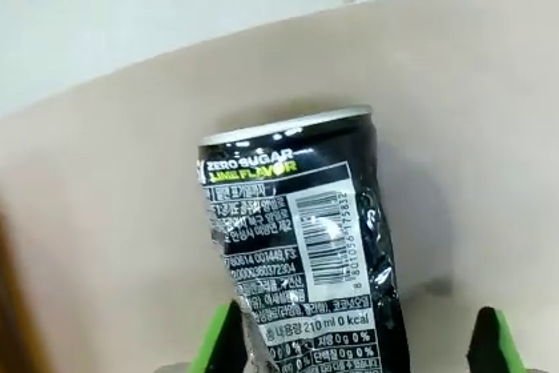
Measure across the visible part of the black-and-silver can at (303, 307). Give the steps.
Actual size ≈ 4.2 cm
Edges: (243, 318), (396, 290)
Apparent size = √((396 − 243)² + (318 − 290)²) = 156 px
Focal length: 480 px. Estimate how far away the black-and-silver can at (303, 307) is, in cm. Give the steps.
Depth = focal length × actual size ÷ apparent size = 480 × 4.2 ÷ 156 = 12.9 cm
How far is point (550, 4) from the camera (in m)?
0.147
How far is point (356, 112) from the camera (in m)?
0.122
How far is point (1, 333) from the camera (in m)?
0.159
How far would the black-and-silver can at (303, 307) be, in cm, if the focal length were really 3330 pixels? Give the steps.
Depth = focal length × actual size ÷ apparent size = 3330 × 4.2 ÷ 156 = 89.7 cm
